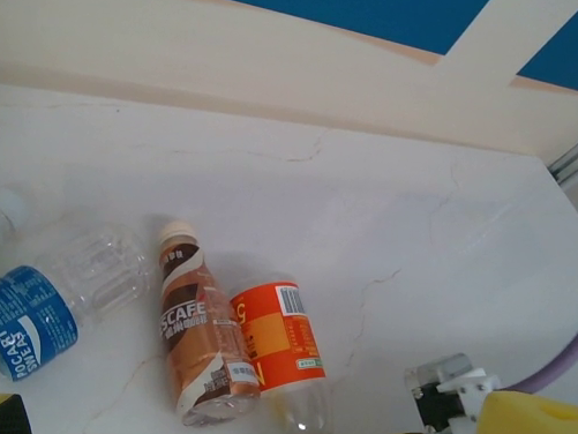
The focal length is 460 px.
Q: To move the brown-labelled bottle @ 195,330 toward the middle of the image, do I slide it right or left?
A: right
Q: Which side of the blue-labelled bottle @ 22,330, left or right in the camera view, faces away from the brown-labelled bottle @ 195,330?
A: left
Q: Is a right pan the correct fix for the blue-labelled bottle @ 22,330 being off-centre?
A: no
